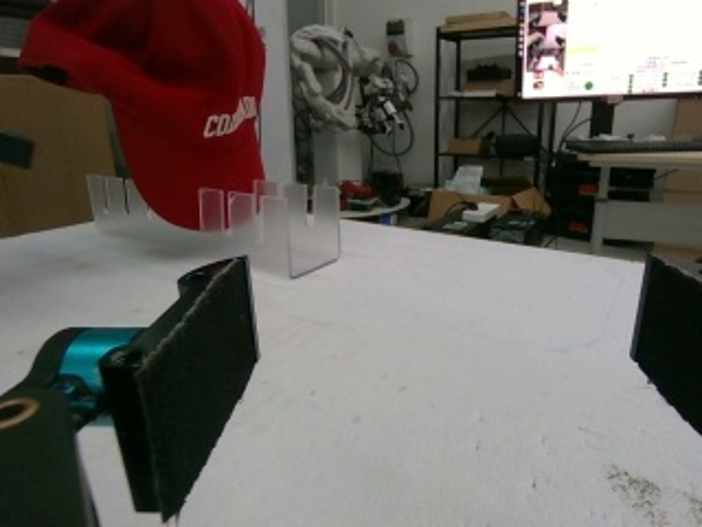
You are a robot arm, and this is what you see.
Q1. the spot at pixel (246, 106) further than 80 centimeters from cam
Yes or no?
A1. no

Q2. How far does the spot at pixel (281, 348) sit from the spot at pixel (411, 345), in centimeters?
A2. My estimate is 7.7 centimeters.

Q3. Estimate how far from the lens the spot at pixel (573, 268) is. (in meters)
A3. It's roughly 0.403 meters from the lens.

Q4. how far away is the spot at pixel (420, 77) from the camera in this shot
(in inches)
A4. Maybe 132.3 inches.

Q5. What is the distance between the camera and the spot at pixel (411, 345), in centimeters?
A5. It's about 28.4 centimeters away.

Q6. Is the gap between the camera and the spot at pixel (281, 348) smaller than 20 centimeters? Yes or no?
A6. no

